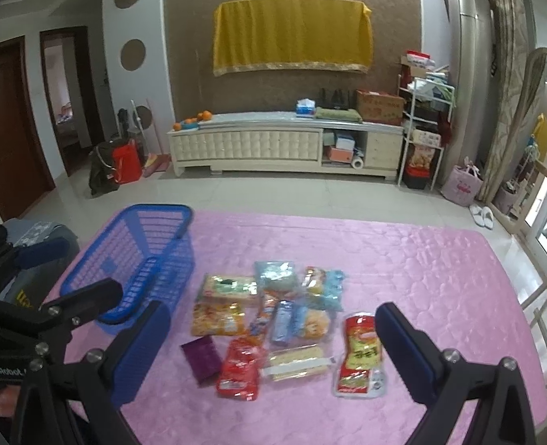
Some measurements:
Q: What distance is point <201, 231> from the camera at? Use feet. Reply in plain English.
A: The depth is 1.8 ft.
Q: For point <390, 49> and point <433, 362>, which is farther from the camera? Reply in plain English.
A: Point <390, 49> is deeper.
Q: Find the depth of point <334, 123>. Use feet. Reply in plain English.
A: Maybe 4.7 ft.
Q: What's the z-distance of point <372, 135> from the camera? Use feet. Reply in plain English.
A: Somewhere near 4.8 ft.
Q: In this picture, how far from the camera is point <196, 64>? Use feet. Reply in plain English.
A: Somewhere near 5.1 ft.
Q: How far is point <109, 203> from me, looking through this camera? Use feet. Reply in plain English.
A: 5.1 ft or so.
